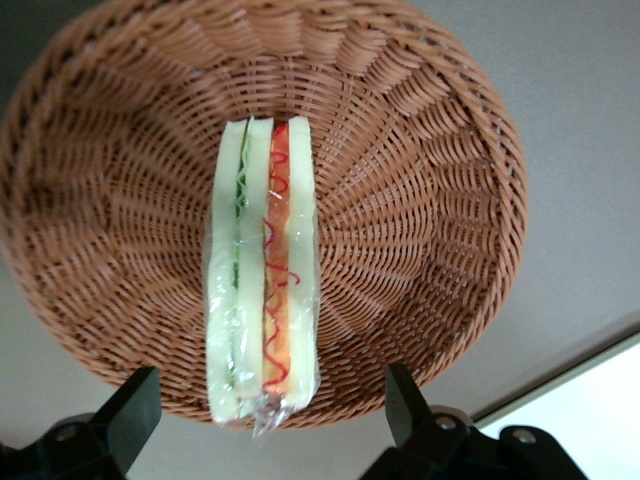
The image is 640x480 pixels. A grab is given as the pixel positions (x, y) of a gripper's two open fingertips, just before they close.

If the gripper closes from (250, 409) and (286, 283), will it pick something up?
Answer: No

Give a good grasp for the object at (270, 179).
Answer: [[186, 346], [340, 309]]

